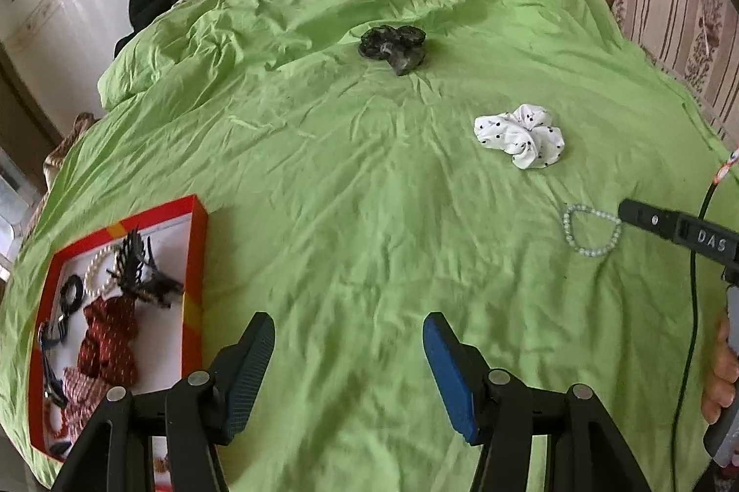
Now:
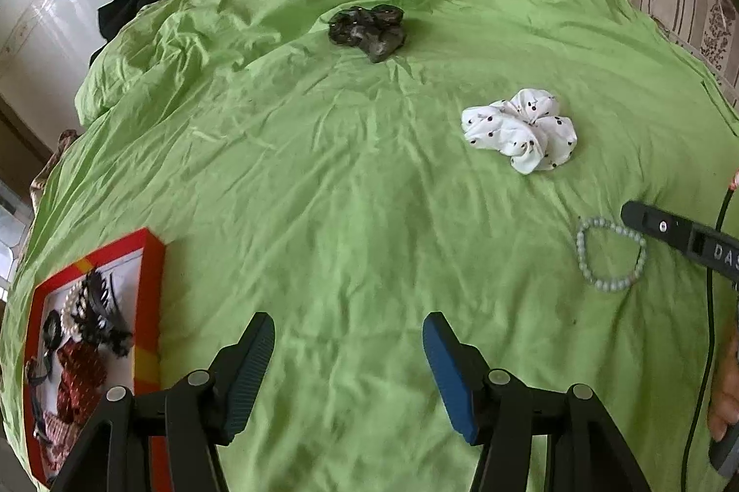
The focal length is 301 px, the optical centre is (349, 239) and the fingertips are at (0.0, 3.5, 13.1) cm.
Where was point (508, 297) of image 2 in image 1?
[513, 254]
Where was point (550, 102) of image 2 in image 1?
[544, 115]
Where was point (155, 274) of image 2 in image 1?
[200, 236]
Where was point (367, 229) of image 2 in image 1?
[403, 201]
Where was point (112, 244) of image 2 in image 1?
[152, 210]
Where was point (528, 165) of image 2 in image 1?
[525, 161]
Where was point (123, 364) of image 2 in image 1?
[161, 318]
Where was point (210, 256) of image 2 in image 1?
[258, 221]
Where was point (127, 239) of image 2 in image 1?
[171, 204]
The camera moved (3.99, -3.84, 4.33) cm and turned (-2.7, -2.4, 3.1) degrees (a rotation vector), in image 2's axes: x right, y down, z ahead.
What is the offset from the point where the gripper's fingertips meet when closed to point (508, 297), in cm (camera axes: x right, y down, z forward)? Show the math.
Match in image 1: (513, 254)
Lens distortion: too large to triangulate
Depth by eye: about 15.7 cm
Right of the camera: about 9.3 cm
Down from the camera: about 3.4 cm
Offset = (right, down, depth) - fingertips = (9.3, 3.4, 15.7) - (0.0, 3.5, 13.1) = (9.3, -0.1, 2.6) cm
If I closed now, would that point be between the fingertips? no
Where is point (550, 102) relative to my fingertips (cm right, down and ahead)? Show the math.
Match in image 1: (544, 115)
Lens distortion: too large to triangulate
Depth by eye: about 17.8 cm
Right of the camera: about 15.6 cm
Down from the camera: about -10.7 cm
Offset = (right, down, depth) - fingertips = (15.6, -10.7, 17.8) - (0.0, 3.5, 13.1) = (15.6, -14.2, 4.7) cm
If I closed now, would that point be between the fingertips? no
